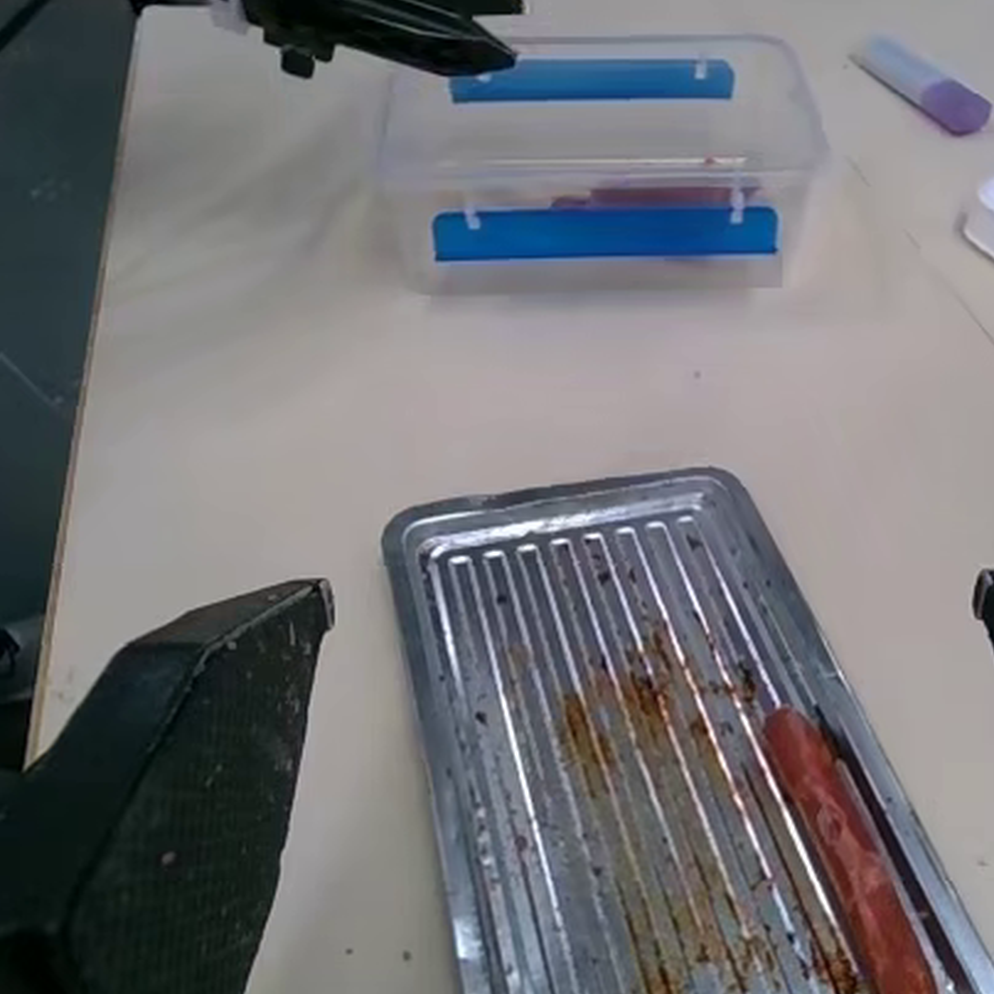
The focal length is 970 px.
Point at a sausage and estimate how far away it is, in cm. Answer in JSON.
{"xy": [803, 759], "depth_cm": 28.3}
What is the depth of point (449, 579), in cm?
33.4
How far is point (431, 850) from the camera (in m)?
0.278
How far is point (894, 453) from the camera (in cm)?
38.7
